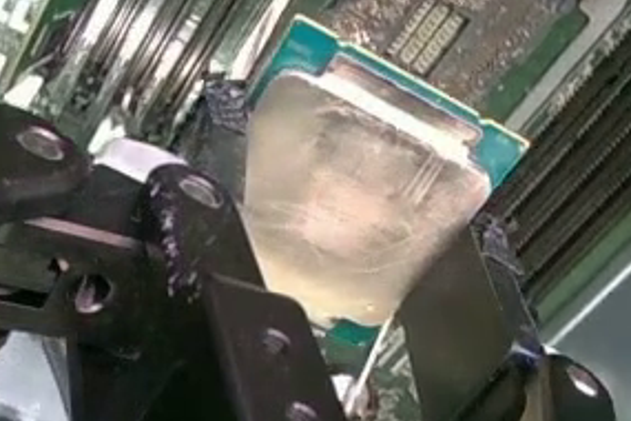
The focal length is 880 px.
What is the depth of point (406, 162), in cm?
14.2
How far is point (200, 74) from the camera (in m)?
0.228
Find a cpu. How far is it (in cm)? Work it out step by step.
Pixel: (364, 196)
Edge pixels: (247, 127), (443, 244)
Apparent size = √((443 - 247)² + (244 - 127)²) = 228 px
Actual size ≈ 4.0 cm
Distance from the camera = focal length · actual size / apparent size = 880 · 4.0 / 228 = 15.4 cm
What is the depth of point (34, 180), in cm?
9.8
